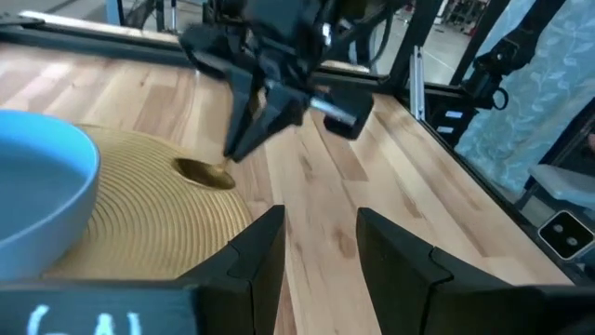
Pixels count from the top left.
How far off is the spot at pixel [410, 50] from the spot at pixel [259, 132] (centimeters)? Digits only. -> 49.7
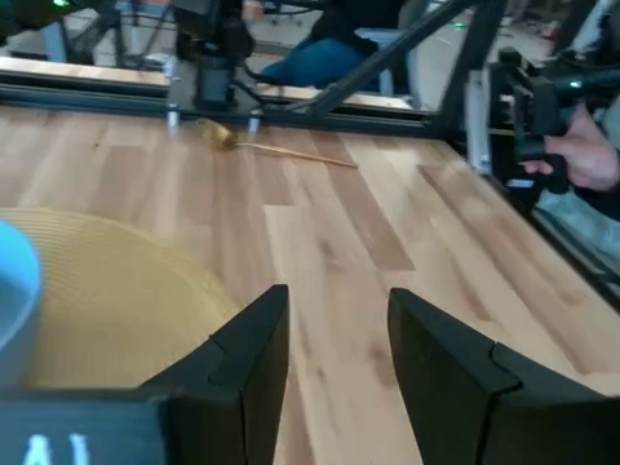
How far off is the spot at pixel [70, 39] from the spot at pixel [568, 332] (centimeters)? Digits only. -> 173.4
